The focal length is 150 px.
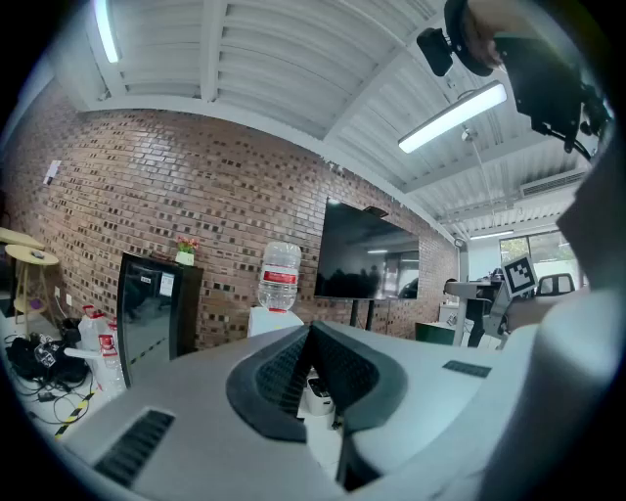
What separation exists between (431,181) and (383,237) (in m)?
2.21

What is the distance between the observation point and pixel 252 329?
2.677ft

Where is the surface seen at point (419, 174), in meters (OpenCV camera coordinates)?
(2.174, -1.580, 2.499)

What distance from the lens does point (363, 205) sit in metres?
2.07

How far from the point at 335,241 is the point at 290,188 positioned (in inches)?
32.80

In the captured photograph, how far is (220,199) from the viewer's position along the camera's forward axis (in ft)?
3.95

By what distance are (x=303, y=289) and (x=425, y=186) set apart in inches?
121.84

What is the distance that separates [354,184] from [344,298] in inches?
65.66

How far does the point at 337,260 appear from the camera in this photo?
117.5cm

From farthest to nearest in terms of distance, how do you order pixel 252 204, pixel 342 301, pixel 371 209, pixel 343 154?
pixel 343 154 → pixel 342 301 → pixel 371 209 → pixel 252 204

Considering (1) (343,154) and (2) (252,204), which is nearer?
(2) (252,204)

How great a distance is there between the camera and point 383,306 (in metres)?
2.08

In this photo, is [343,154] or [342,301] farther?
[343,154]

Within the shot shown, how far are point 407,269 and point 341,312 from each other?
0.95 metres

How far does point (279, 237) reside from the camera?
1436 mm

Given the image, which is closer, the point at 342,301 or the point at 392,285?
the point at 392,285

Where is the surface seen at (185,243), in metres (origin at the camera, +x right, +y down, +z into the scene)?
(-1.014, -0.057, 0.942)

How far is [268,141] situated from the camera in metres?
1.48

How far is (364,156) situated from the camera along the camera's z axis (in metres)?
2.31

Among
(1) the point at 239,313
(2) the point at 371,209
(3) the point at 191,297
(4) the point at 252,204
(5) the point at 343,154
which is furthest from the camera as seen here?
(5) the point at 343,154

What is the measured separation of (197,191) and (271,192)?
2.384 feet

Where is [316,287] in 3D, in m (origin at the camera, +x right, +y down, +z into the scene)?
(0.013, 0.273, 1.071)

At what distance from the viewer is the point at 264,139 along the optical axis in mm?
1455
